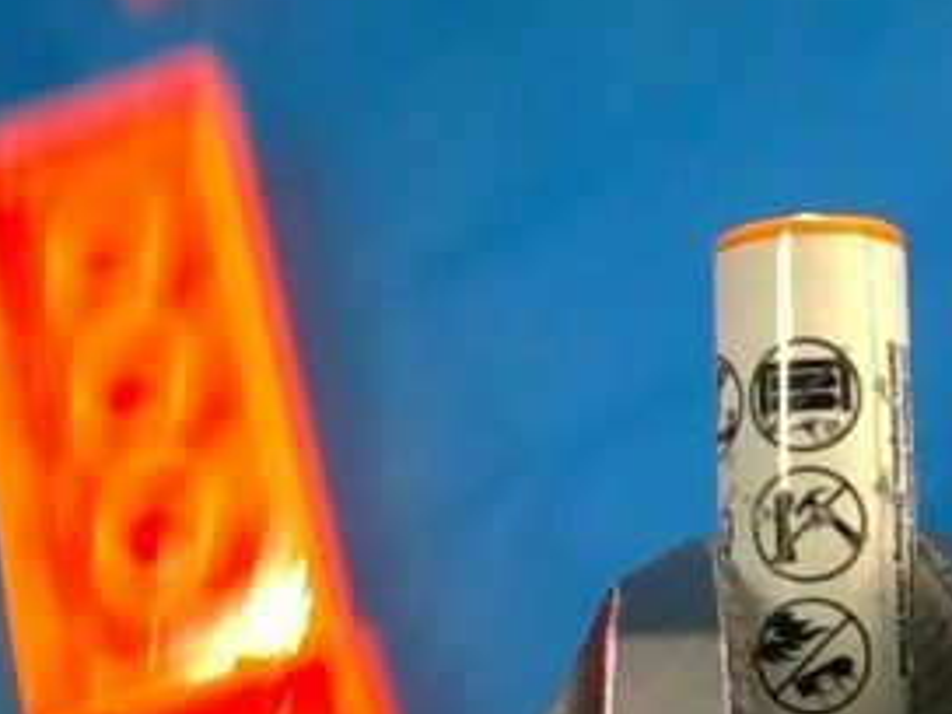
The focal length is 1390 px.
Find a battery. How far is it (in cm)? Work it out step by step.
Location: (810, 292)
Edges: (730, 571), (909, 566)
Apparent span = √((909 - 730)² + (571 - 566)²) = 179 px
True span ≈ 1.2 cm
Distance = focal length · true span / apparent span = 1390 · 1.2 / 179 = 9.3 cm
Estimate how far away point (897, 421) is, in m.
0.098
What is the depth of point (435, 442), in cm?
14.2
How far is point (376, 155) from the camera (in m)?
0.152
